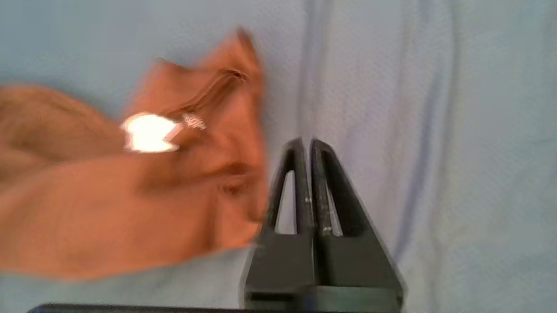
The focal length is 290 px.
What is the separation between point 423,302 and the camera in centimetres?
29.3

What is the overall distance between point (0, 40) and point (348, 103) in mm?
516

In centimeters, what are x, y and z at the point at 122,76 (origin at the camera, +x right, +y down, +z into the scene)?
(-22.3, -11.5, 41.0)

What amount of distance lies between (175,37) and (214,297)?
35.8 cm

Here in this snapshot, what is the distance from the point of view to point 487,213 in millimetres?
305

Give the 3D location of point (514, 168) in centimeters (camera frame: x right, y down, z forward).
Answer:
(26.4, 1.4, 31.3)

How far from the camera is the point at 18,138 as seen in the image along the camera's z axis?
1.211 feet

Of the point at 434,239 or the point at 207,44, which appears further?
the point at 207,44

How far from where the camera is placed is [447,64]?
0.358 metres

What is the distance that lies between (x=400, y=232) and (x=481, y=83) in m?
0.211

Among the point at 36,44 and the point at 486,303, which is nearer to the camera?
the point at 486,303

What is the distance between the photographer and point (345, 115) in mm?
359

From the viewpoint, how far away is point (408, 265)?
11.92 inches

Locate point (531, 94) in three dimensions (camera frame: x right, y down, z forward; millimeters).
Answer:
(302, -74, 333)

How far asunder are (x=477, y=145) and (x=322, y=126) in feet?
0.589

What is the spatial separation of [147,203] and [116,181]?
4.2 centimetres

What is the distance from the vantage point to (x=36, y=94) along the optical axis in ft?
1.274

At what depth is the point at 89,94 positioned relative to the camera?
405 mm

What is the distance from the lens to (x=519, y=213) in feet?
0.988

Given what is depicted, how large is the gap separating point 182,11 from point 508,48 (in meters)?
0.450

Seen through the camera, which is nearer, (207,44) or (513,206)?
(513,206)
